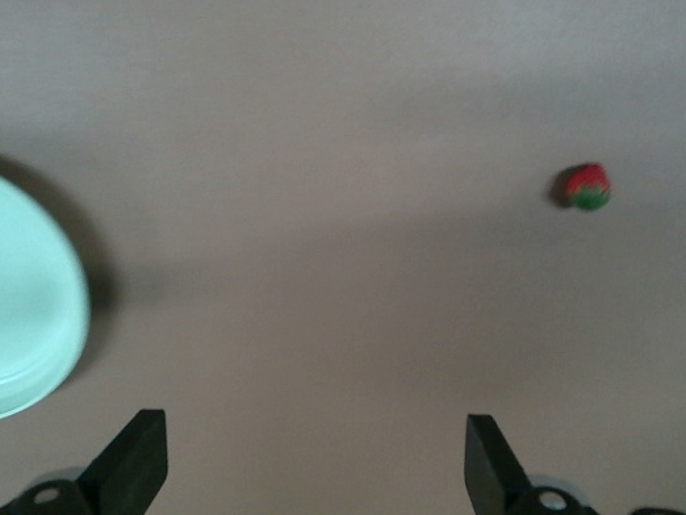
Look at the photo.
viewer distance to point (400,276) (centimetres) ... 40.0
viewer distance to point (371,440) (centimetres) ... 44.5
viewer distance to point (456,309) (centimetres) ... 41.4
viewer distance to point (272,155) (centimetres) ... 36.0
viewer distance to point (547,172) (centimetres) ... 38.8
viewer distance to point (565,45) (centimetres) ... 35.9
